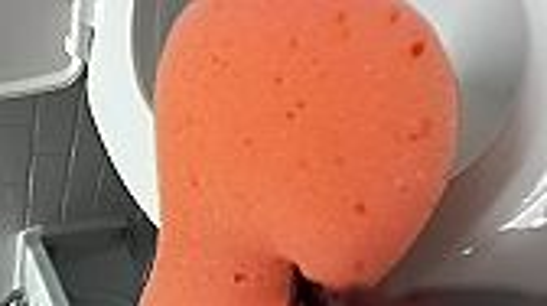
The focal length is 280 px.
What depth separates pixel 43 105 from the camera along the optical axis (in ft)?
2.050

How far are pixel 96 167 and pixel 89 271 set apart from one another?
1.098ft

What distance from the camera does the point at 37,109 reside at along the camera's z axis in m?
0.621

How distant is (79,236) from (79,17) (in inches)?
28.65

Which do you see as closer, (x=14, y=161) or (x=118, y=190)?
(x=14, y=161)

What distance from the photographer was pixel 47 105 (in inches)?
24.75

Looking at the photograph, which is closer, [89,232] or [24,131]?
[24,131]

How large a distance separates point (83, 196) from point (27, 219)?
0.439ft

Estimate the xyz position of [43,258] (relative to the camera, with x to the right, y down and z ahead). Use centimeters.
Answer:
(-55.2, 25.7, 70.3)

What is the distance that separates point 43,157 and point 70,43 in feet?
1.574

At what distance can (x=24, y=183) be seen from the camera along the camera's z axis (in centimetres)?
68.9

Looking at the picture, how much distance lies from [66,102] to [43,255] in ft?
1.290

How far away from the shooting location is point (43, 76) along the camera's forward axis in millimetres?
344

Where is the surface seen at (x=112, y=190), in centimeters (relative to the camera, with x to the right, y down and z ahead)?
(-46.8, 10.6, 86.6)

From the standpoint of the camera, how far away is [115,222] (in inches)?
36.21

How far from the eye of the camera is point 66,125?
26.67 inches

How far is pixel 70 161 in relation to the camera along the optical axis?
2.402 ft

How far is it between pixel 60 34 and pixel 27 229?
67.1 centimetres

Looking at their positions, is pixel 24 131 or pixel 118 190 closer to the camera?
pixel 24 131

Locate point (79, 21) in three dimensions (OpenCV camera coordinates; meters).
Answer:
(-0.216, -0.157, 0.329)

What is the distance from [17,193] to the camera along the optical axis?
27.28 inches
